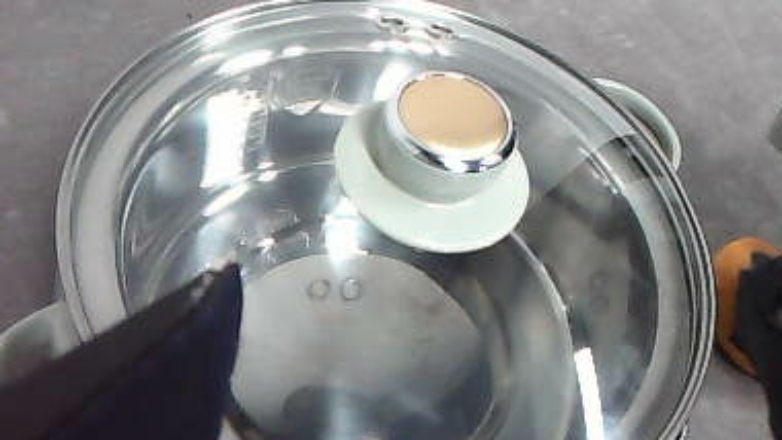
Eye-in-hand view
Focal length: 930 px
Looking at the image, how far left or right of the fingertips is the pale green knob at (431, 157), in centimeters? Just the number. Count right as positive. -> -2.0
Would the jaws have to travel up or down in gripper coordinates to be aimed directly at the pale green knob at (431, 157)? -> down
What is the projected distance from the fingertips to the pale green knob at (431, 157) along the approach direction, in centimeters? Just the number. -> 15.9
